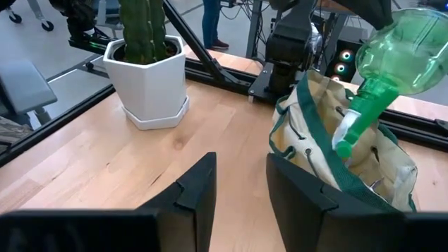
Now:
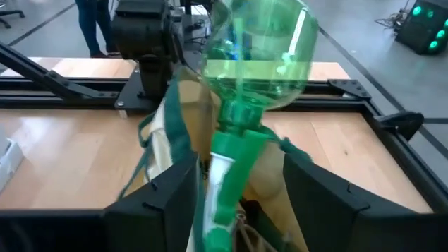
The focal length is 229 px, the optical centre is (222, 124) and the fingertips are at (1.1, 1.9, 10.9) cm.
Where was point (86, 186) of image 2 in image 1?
[224, 136]
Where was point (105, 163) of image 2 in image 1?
[236, 127]
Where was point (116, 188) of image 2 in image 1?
[243, 142]
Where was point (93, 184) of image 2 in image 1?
[228, 137]
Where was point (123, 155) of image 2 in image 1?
[248, 125]
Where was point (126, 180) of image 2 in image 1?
[249, 140]
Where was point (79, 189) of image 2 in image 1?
[220, 137]
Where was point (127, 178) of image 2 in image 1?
[250, 139]
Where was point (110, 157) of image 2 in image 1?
[239, 124]
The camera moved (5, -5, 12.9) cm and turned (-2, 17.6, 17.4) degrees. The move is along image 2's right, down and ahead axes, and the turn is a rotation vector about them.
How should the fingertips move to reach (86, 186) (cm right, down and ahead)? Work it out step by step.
In image 1: (224, 136)
Lens distortion: small
Corrected for the turn = (224, 136) rotated by (2, -17.6, -17.4) degrees = (155, 138)
Disparity in x = 155 - 86 = 69 px
Pixels from centre = 155 - 222 = -67 px
Depth = (focal length * move right - pixels from centre * move ahead) / disparity = (229 * 5 - (-67) * 12.9) / 69 = (1145 - (-864.3)) / 69 = 2009.3 / 69 = 29.1 cm
Right of the camera ~ -17.5 cm
Down from the camera ~ 7.8 cm
Offset = (right, down, depth) - fingertips = (-17.5, 7.8, 29.1) - (1.1, 1.9, 10.9) = (-18.6, 5.9, 18.2) cm
Between the fingers? no
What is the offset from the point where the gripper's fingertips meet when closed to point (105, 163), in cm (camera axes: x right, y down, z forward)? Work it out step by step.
In image 1: (236, 127)
Lens distortion: small
Corrected for the turn = (236, 127) rotated by (2, -17.6, -17.4) degrees = (165, 125)
Disparity in x = 165 - 105 = 60 px
Pixels from centre = 165 - 222 = -57 px
Depth = (focal length * move right - pixels from centre * move ahead) / disparity = (229 * 5 - (-57) * 12.9) / 60 = (1145 - (-735.3)) / 60 = 1880.3 / 60 = 31.3 cm
Right of the camera = (x - centre x) * depth / focal length = (105 - 222) * 31.3 / 229 = -16.0 cm
Down from the camera = (y - centre y) * depth / focal length = (163 - 124) * 31.3 / 229 = 5.3 cm
Offset = (right, down, depth) - fingertips = (-16.0, 5.3, 31.3) - (1.1, 1.9, 10.9) = (-17.1, 3.4, 20.4) cm
Between the fingers? no
